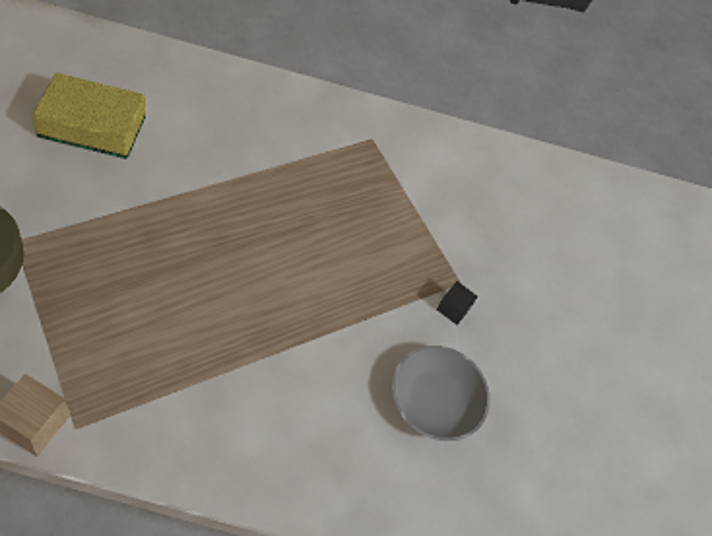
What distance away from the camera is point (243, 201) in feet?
2.952

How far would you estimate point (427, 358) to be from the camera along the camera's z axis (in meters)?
0.832

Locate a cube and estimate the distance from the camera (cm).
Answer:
(456, 303), 85.3 cm

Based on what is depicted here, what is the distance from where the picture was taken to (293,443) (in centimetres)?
77.8

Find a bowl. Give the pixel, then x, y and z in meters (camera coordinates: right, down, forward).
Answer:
(441,393), at (0.081, 0.118, 0.826)

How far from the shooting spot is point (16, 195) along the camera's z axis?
2.798ft

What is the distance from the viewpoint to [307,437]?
2.569 ft

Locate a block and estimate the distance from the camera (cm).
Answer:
(30,414), 70.4 cm

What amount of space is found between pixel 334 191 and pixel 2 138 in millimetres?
361

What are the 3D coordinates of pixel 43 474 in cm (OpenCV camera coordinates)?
(-26.7, 17.6, 73.4)

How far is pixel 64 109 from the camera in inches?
34.34

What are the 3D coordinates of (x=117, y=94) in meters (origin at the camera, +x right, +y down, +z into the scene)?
(-0.259, -0.188, 0.895)

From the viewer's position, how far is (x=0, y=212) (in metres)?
0.800

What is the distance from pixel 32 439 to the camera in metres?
0.697

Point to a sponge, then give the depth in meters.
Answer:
[90, 115], 0.874 meters
